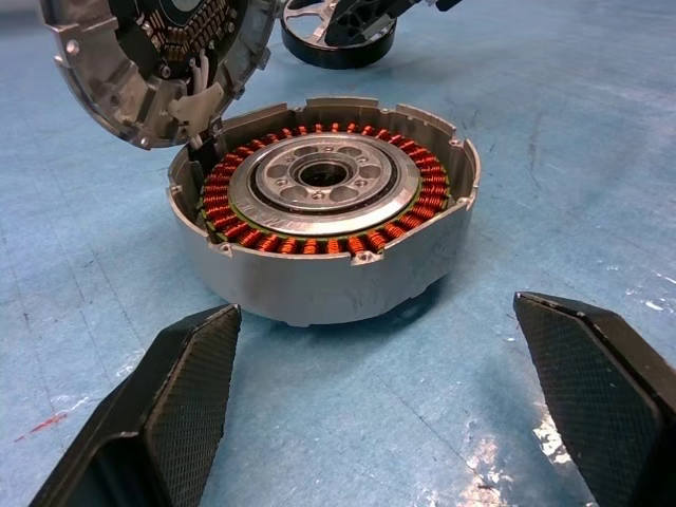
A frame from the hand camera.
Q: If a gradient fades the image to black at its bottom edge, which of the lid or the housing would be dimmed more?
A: the housing
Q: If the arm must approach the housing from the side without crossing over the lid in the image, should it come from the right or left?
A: right
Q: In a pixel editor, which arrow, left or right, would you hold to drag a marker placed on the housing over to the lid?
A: left
